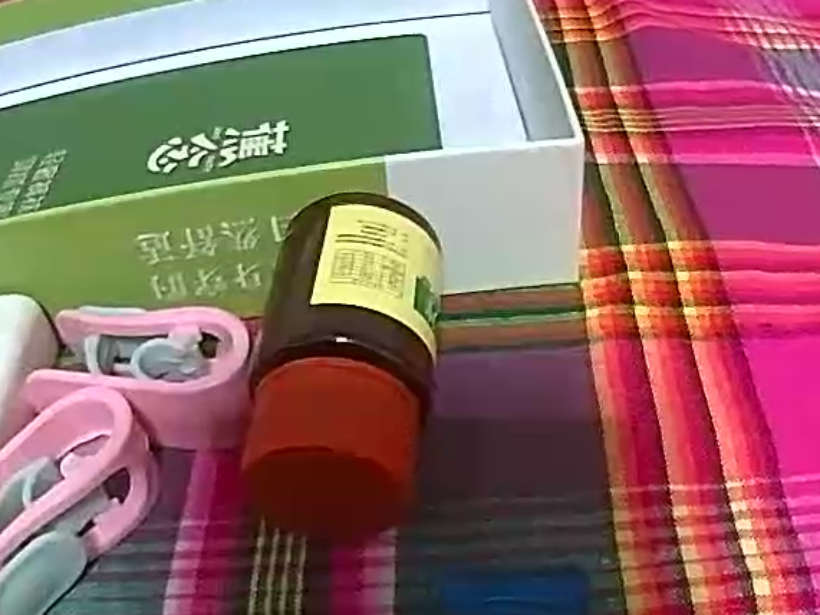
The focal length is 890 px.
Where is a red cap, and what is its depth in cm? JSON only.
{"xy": [333, 427], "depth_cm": 12.6}
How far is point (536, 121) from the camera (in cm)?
20.3
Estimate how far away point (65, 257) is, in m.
0.157
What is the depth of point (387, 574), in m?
0.141
